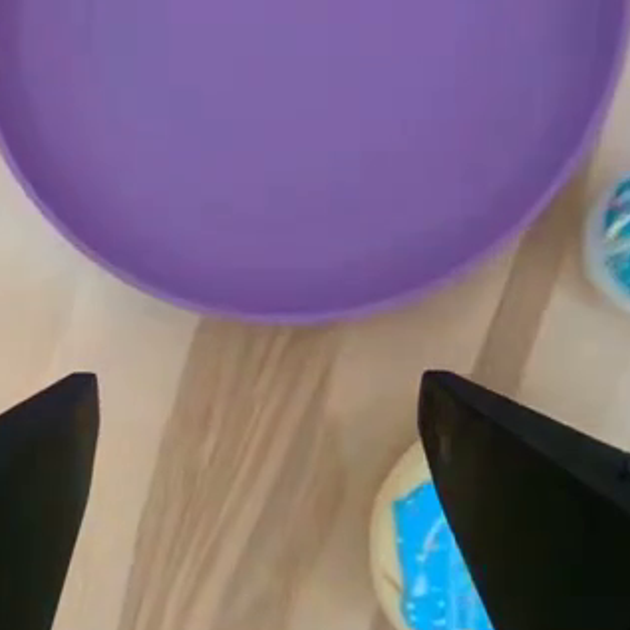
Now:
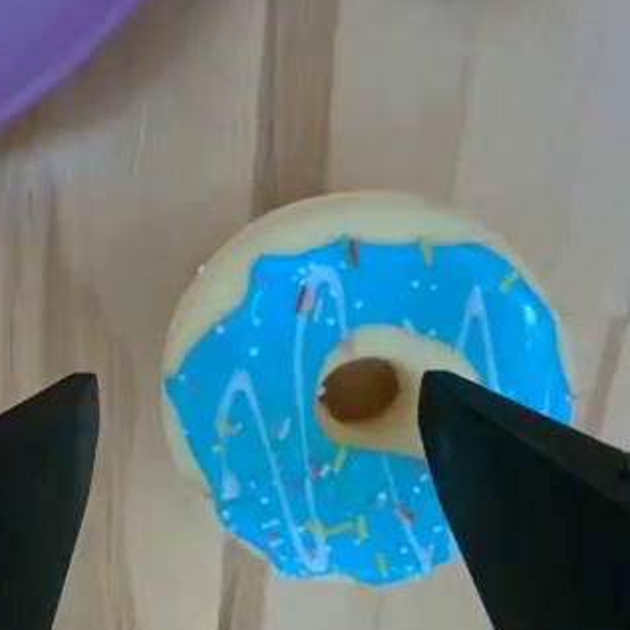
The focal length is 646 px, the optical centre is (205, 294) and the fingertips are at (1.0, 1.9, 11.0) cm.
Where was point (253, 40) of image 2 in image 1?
[488, 310]
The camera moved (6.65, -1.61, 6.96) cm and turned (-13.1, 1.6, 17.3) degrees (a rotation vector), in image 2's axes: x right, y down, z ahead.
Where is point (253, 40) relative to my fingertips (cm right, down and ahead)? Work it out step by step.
Match in image 1: (488, 310)
Lens distortion: small
With the camera's turn undone = (488, 310) rotated by (13.1, -1.6, -17.3) degrees = (446, 78)
Shift in x = 446 − 253 = 193 px
Pixels from centre = 446 − 205 = 241 px
Depth = (focal length × move right − pixels from centre × move ahead) ÷ shift = (646 × 6.65 − 241 × 6.96) ÷ 193 = (4295.9 − 1677.36) ÷ 193 = 2618.54 ÷ 193 = 13.6 cm
Right of the camera = (x − centre x) × depth ÷ focal length = (253 − 205) × 13.6 ÷ 646 = 1.0 cm
Down from the camera = (y − centre y) × depth ÷ focal length = (40 − 294) × 13.6 ÷ 646 = -5.3 cm
From the fingertips = (right, down, depth) − fingertips = (1.0, -5.3, 13.6) − (1.0, 1.9, 11.0) = (0.0, -7.2, 2.6) cm
Between the fingers? no
